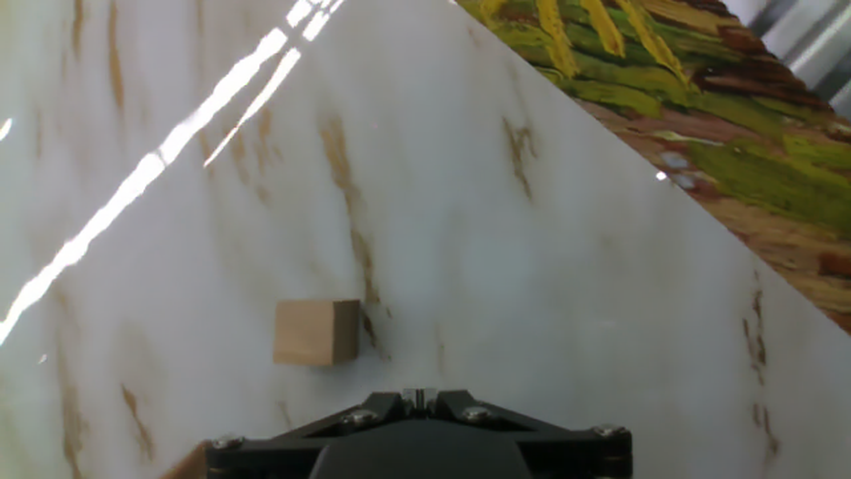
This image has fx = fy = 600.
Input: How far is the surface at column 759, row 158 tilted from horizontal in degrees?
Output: 0°.
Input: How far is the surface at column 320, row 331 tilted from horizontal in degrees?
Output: 10°.
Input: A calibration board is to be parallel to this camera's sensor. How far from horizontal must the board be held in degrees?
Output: 14°.
